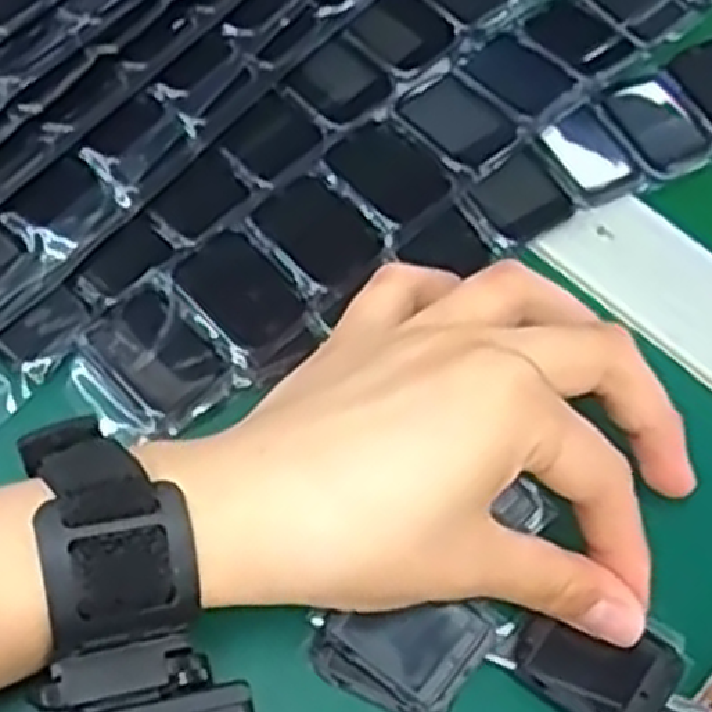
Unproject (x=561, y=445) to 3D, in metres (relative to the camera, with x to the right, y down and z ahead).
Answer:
(0.051, 0.022, 0.279)

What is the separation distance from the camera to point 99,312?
0.327 meters

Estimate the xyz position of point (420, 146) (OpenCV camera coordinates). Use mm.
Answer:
(21, -69, 376)

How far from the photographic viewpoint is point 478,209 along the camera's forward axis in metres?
0.366

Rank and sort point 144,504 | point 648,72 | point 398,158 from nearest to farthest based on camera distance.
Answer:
1. point 144,504
2. point 398,158
3. point 648,72

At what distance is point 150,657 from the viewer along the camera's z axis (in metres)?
0.256

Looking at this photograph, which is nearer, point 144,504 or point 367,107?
point 144,504

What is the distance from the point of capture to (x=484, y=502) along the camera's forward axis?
273 mm

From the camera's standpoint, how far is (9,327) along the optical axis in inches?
12.52

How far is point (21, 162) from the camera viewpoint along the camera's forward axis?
1.095 ft

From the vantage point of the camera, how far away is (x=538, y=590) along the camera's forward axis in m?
0.292

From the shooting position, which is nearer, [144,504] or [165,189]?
[144,504]

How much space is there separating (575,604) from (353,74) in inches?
7.65

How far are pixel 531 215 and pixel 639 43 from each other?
9.4 cm

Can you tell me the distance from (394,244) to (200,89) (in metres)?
0.080

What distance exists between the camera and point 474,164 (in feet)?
1.229

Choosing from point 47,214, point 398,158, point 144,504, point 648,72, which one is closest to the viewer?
point 144,504

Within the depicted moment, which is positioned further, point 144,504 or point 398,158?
point 398,158

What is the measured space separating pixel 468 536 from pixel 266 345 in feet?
0.308

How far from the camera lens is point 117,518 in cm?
24.1

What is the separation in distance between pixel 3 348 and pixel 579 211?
0.629 feet

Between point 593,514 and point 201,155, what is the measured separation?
0.164 meters

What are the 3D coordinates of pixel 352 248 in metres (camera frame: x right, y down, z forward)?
(-0.001, -0.033, 0.351)
